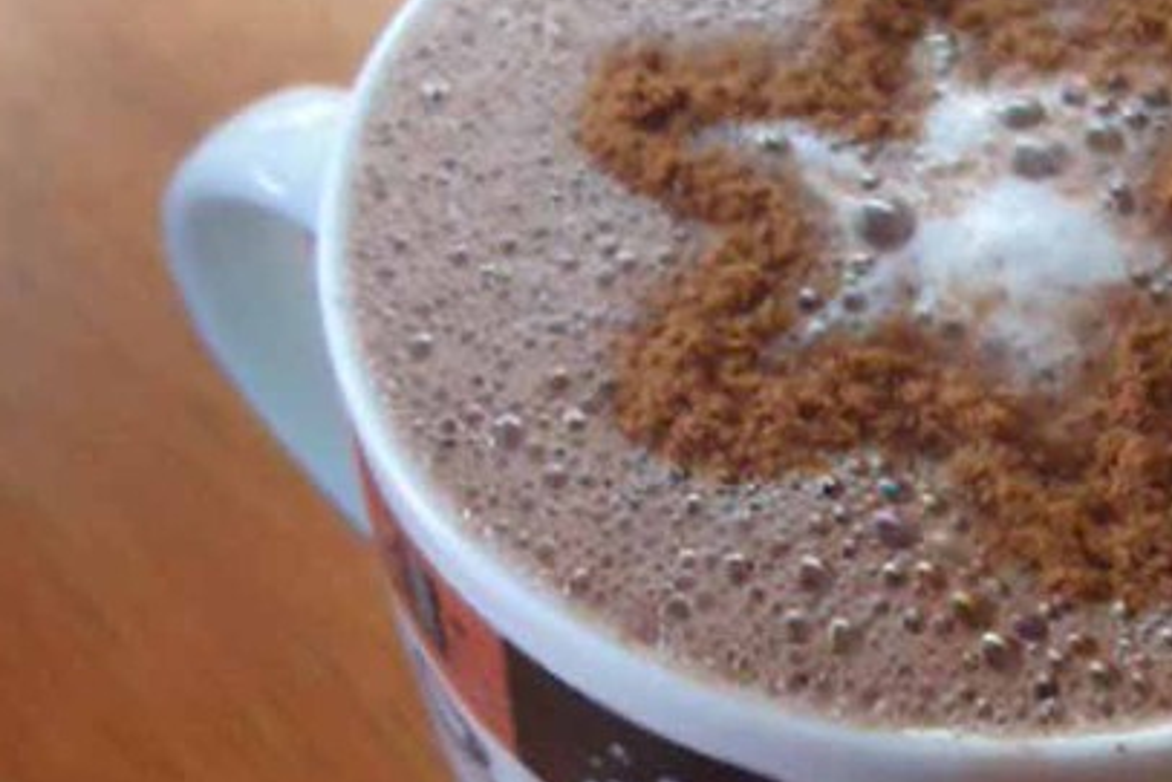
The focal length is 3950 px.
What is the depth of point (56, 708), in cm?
30.9
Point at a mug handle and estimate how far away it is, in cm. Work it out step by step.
Location: (267, 272)
Edge pixels: (243, 111), (359, 526)
Size in pixels = sqrt((359 - 243)**2 + (526 - 111)**2) = 431 px
Real size ~ 3.1 cm
Depth = focal length * real size / size in pixels = 3950 * 3.1 / 431 = 28.4 cm
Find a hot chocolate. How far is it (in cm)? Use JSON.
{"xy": [991, 258], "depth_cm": 25.2}
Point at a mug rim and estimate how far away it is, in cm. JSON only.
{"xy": [942, 745], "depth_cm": 22.3}
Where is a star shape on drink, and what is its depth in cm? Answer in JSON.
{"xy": [994, 243], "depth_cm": 25.3}
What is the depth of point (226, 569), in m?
0.320
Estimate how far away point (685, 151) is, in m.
0.257
